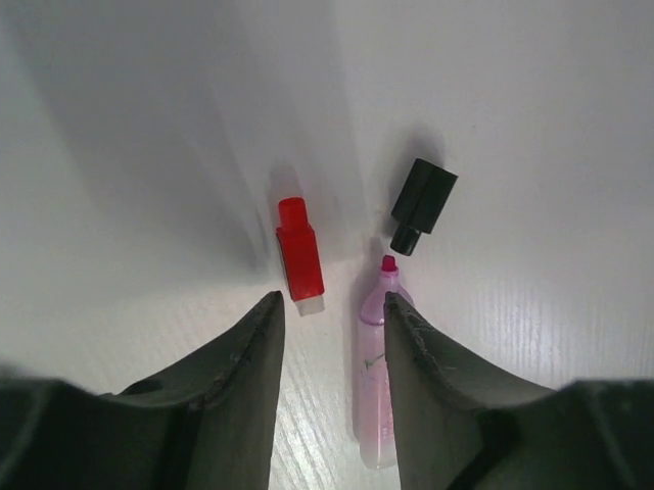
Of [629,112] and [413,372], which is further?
[629,112]

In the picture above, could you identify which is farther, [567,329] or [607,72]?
[567,329]

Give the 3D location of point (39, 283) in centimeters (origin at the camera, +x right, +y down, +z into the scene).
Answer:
(-9.0, 1.2, 13.8)

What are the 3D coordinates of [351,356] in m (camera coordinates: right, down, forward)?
(0.010, 0.046, 0.181)

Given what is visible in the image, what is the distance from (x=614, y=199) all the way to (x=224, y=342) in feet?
0.58

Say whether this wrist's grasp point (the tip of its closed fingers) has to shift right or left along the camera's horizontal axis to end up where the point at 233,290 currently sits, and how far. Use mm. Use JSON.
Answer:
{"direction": "left", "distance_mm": 35}

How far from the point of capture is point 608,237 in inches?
7.61

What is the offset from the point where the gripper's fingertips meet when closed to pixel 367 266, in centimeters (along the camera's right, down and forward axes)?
(1.3, -1.0, 1.7)

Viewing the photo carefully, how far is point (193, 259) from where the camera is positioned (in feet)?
0.49

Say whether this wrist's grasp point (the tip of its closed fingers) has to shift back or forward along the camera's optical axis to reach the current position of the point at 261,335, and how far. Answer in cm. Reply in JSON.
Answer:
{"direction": "back", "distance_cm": 4.7}

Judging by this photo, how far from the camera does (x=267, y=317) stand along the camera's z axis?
115mm

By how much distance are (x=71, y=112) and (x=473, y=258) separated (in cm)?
14.8

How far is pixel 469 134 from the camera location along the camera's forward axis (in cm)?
15.6

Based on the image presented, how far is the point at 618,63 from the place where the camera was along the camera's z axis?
0.526 ft

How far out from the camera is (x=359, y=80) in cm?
13.9

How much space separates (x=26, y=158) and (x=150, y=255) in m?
0.04

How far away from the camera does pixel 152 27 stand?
0.392 ft

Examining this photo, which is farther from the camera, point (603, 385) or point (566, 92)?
point (566, 92)

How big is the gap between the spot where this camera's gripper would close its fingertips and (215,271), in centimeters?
4.2

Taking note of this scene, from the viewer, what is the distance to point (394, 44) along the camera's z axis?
0.450ft

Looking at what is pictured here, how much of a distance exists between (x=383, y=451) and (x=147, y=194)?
0.518ft

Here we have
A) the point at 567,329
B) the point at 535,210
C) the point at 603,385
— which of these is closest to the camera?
the point at 603,385

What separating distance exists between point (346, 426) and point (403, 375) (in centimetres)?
11.2

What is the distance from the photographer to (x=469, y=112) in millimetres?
153

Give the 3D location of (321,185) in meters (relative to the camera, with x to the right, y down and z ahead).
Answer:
(-0.002, -0.020, 0.149)

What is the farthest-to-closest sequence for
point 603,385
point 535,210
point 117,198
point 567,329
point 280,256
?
point 567,329
point 535,210
point 280,256
point 117,198
point 603,385

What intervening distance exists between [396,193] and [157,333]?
3.86 inches
